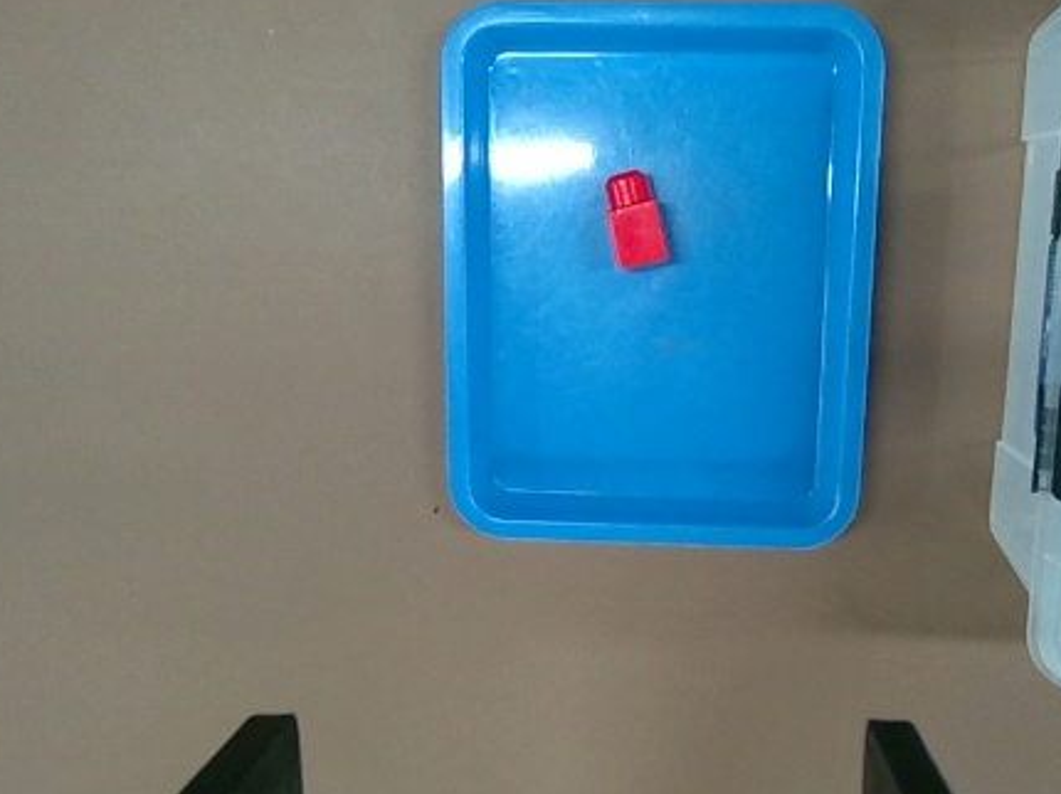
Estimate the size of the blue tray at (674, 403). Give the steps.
Actual size: about 33.0 cm
Edges: (662, 6), (662, 541)
Size in the image = 541 - 6 = 535 px
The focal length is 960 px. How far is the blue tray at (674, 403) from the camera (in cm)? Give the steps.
Depth = focal length * actual size / size in the image = 960 * 33.0 / 535 = 59.2 cm
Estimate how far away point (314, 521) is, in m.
0.662
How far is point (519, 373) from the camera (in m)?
0.634
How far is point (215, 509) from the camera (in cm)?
66.3
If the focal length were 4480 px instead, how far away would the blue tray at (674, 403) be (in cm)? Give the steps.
Depth = focal length * actual size / size in the image = 4480 * 33.0 / 535 = 276.3 cm
